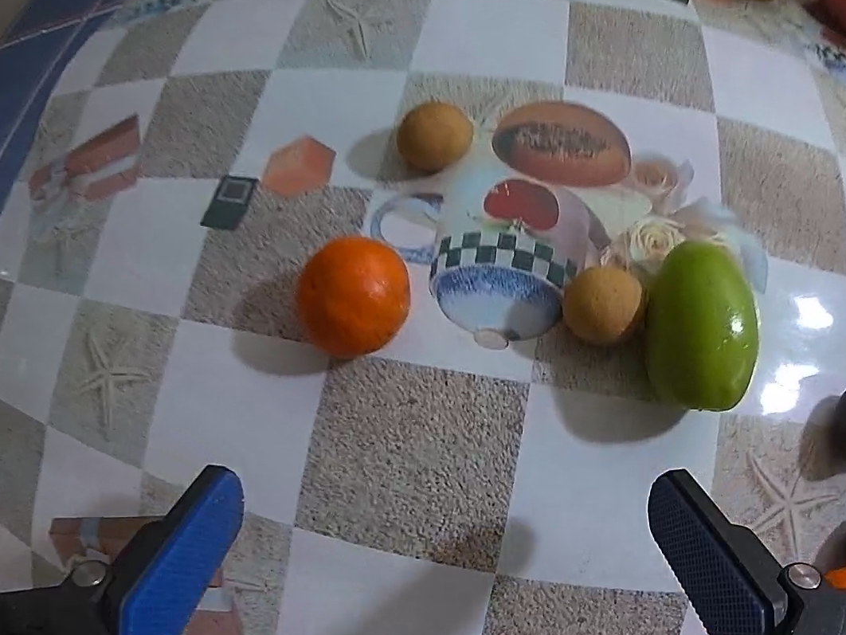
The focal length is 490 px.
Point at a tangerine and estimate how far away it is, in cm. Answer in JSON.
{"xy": [354, 295], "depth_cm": 13.5}
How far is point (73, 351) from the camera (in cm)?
17.3
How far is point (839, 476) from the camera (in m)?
0.130
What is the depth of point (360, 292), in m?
0.135
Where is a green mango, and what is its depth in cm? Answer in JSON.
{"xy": [703, 325], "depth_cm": 12.0}
